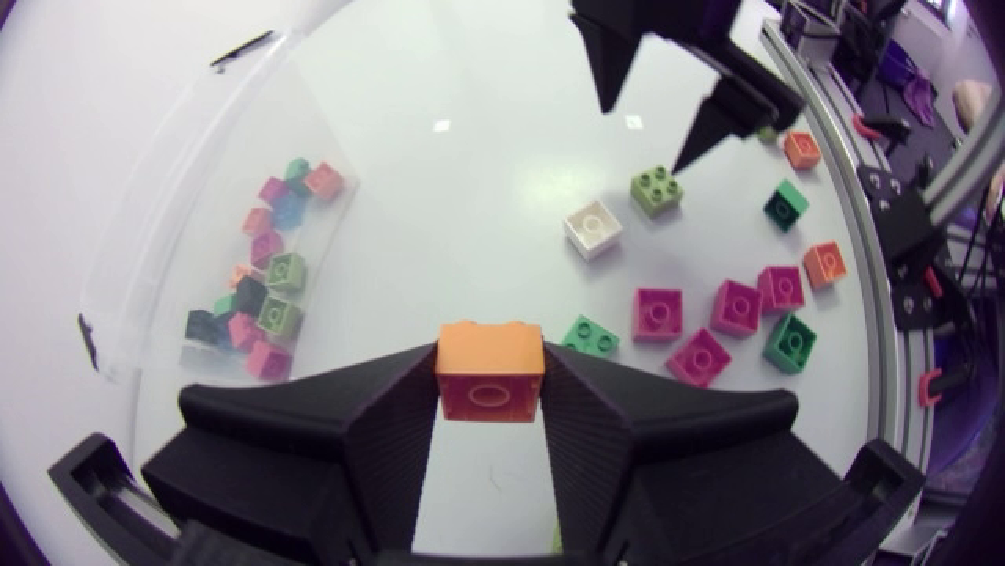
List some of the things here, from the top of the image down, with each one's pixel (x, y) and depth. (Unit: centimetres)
1. green toy block: [297, 170]; 25.8 cm
2. magenta toy block: [274, 189]; 23.6 cm
3. green toy block: [655, 191]; 24.7 cm
4. green toy block: [785, 205]; 21.1 cm
5. magenta toy block: [258, 220]; 22.6 cm
6. magenta toy block: [269, 244]; 24.2 cm
7. green toy block: [285, 271]; 26.5 cm
8. magenta toy block: [781, 286]; 19.5 cm
9. magenta toy block: [737, 310]; 20.2 cm
10. magenta toy block: [657, 313]; 21.5 cm
11. green toy block: [277, 316]; 26.1 cm
12. magenta toy block: [244, 330]; 22.5 cm
13. green toy block: [584, 335]; 21.5 cm
14. magenta toy block: [266, 360]; 25.0 cm
15. magenta toy block: [698, 362]; 19.5 cm

